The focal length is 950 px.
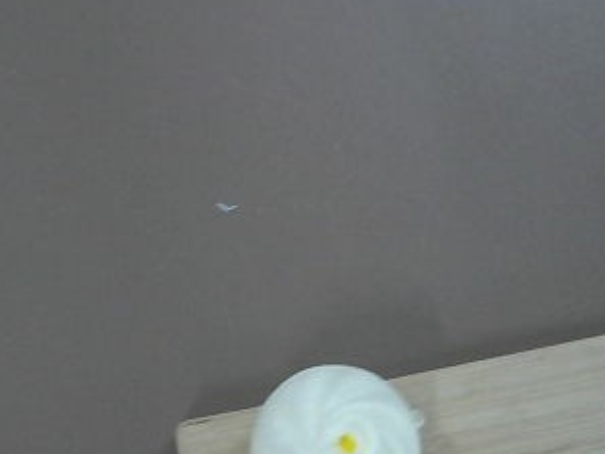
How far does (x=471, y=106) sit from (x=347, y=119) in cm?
5.3

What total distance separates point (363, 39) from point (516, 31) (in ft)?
0.219

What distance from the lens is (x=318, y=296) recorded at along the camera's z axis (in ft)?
1.237

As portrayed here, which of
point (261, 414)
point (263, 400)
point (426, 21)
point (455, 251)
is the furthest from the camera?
point (426, 21)

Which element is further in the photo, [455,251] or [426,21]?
[426,21]

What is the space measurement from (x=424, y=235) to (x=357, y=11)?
0.332 ft

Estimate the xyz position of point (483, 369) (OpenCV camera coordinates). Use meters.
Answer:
(0.069, 0.055, 0.361)

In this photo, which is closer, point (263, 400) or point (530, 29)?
point (263, 400)

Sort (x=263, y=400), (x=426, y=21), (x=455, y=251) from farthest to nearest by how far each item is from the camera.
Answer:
(x=426, y=21), (x=455, y=251), (x=263, y=400)

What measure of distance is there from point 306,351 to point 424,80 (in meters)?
0.126

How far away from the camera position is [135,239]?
37.5 cm

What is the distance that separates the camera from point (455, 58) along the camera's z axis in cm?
41.1

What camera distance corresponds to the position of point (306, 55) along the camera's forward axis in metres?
0.404

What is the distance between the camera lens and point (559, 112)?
40.9 centimetres

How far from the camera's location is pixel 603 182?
1.323 ft

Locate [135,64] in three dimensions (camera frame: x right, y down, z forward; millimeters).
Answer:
(-69, -67, 394)

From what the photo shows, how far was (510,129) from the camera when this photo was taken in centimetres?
40.5

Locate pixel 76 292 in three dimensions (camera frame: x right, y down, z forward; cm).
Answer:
(-8.8, 2.5, 36.7)

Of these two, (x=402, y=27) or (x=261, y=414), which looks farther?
(x=402, y=27)

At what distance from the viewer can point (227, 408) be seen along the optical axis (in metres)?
0.362

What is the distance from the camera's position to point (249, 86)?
39.7 cm

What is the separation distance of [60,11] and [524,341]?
0.233 metres

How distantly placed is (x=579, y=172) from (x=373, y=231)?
0.302 ft
